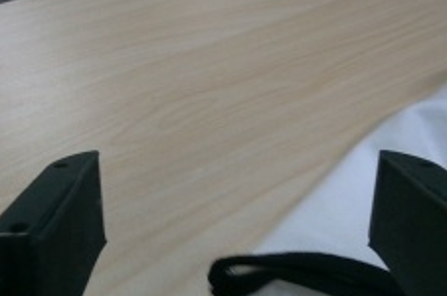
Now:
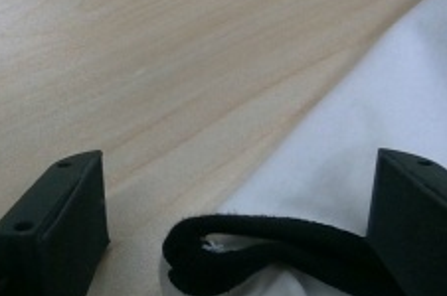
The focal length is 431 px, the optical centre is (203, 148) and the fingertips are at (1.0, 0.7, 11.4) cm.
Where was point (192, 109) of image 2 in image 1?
[233, 195]
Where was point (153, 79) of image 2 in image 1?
[207, 175]
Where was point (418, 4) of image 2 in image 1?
[376, 130]
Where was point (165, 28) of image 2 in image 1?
[215, 141]
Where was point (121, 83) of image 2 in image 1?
[187, 177]
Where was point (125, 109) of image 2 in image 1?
[189, 194]
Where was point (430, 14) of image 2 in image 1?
[379, 139]
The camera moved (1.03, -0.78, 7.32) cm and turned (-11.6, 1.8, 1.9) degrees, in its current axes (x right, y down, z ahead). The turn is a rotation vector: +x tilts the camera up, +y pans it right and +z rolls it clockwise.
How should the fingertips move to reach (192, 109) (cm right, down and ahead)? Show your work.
In image 1: (233, 195)
Lens distortion: small
Without the rotation = (233, 195) rotated by (11.6, -1.8, -1.9) degrees = (219, 107)
Disparity in x = 219 - 192 = 27 px
Pixels from centre = 219 - 203 = 16 px
Depth = (focal length * move right - pixels from centre * move ahead) / disparity = (431 * 1.03 - 16 * 7.32) / 27 = (443.93 - 117.12) / 27 = 326.81 / 27 = 12.1 cm
Right of the camera = (x - centre x) * depth / focal length = (192 - 203) * 12.1 / 431 = -0.3 cm
Down from the camera = (y - centre y) * depth / focal length = (109 - 148) * 12.1 / 431 = -1.1 cm
From the fingertips = (right, down, depth) - fingertips = (-0.3, -1.1, 12.1) - (1.0, 0.7, 11.4) = (-1.3, -1.8, 0.7) cm
Between the fingers? maybe
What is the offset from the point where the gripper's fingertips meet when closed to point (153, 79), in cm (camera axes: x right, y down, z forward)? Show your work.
In image 1: (207, 175)
Lens distortion: small
Without the rotation = (207, 175) rotated by (11.6, -1.8, -1.9) degrees = (193, 87)
Disparity in x = 193 - 153 = 40 px
Pixels from centre = 193 - 203 = -10 px
Depth = (focal length * move right - pixels from centre * move ahead) / disparity = (431 * 1.03 - (-10) * 7.32) / 40 = (443.93 - (-73.2)) / 40 = 517.13 / 40 = 12.9 cm
Right of the camera = (x - centre x) * depth / focal length = (153 - 203) * 12.9 / 431 = -1.5 cm
Down from the camera = (y - centre y) * depth / focal length = (79 - 148) * 12.9 / 431 = -2.1 cm
From the fingertips = (right, down, depth) - fingertips = (-1.5, -2.1, 12.9) - (1.0, 0.7, 11.4) = (-2.5, -2.8, 1.5) cm
Between the fingers? no
